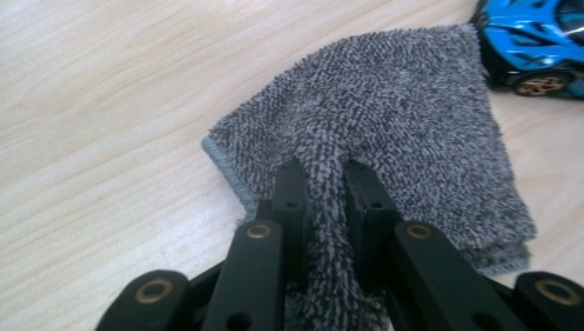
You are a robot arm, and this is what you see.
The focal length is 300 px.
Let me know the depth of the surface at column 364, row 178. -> 3.3 inches
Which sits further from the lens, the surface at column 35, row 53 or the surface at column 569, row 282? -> The surface at column 35, row 53
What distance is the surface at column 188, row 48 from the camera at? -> 6.8 inches
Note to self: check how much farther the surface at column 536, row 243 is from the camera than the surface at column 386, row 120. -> 1.4 inches
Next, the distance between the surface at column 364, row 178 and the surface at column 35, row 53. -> 8.1 inches
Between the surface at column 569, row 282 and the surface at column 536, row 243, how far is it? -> 4.4 inches
